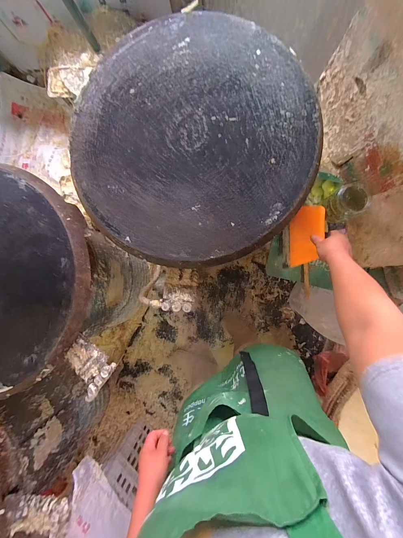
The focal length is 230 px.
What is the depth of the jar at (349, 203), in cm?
68.6
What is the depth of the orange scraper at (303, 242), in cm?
68.0
